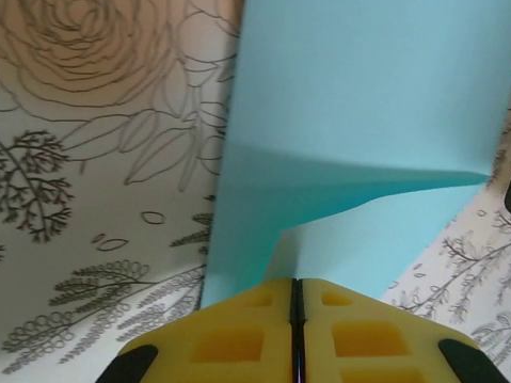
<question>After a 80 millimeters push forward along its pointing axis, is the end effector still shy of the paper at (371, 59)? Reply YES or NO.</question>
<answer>NO.</answer>
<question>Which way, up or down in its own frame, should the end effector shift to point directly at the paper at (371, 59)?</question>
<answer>Up.</answer>
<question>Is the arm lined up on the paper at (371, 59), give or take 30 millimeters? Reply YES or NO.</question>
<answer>NO.</answer>
